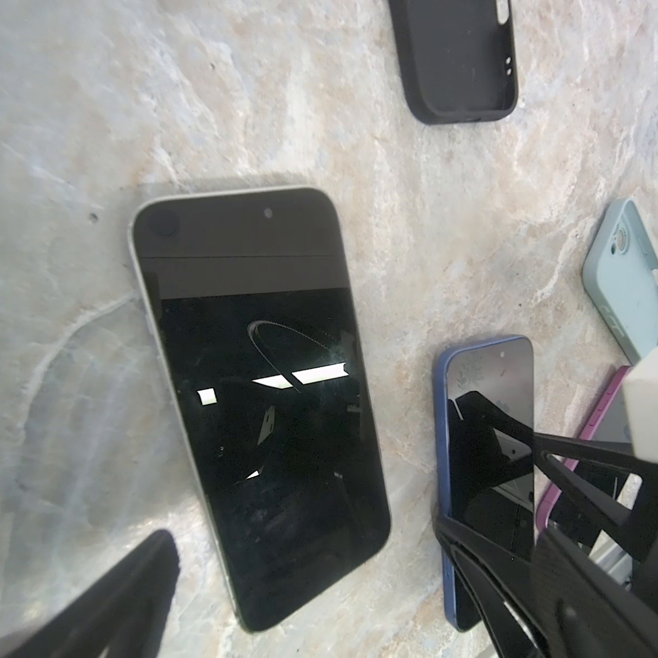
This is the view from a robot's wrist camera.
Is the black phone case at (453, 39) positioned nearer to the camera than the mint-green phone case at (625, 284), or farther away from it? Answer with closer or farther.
closer
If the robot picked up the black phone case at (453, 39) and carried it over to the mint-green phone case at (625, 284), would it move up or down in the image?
down
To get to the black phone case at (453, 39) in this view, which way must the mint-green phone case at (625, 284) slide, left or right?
left
